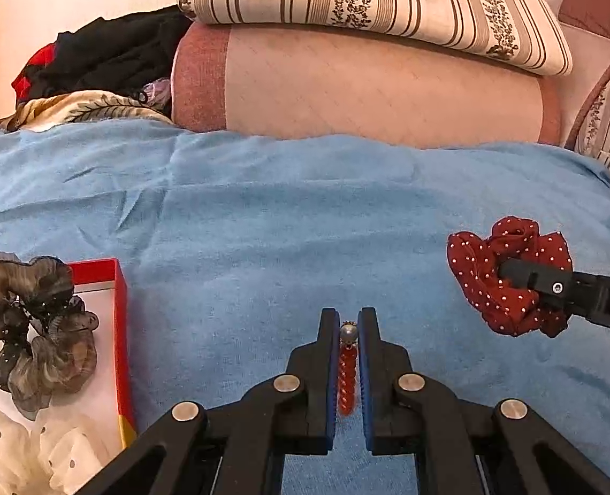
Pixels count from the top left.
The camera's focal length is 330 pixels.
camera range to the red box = 22 centimetres
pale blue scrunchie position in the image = Can't see any pale blue scrunchie
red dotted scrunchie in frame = Yep
